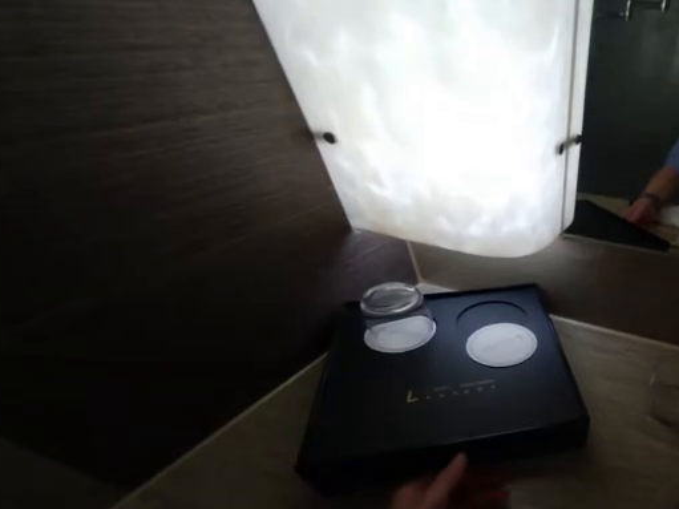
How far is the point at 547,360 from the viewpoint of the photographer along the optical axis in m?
0.441

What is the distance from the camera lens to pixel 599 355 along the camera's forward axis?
492 mm

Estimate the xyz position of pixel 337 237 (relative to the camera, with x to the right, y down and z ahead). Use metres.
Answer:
(-0.002, -0.029, 0.592)

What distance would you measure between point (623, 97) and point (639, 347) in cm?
126.7

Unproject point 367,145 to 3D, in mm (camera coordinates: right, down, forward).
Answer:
(26, -146, 469)

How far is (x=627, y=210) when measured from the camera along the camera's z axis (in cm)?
73.6

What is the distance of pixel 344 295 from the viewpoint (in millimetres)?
637

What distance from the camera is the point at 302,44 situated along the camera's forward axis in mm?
438

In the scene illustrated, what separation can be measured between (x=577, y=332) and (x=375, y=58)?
492mm

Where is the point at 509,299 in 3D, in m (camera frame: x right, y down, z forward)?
(0.211, 0.083, 0.554)

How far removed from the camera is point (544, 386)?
0.413 metres

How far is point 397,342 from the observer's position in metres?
0.541

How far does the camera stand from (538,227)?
1.412ft

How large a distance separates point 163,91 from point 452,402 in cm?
43.3

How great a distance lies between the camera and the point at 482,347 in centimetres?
48.4

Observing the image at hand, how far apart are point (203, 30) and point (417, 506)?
53.1cm
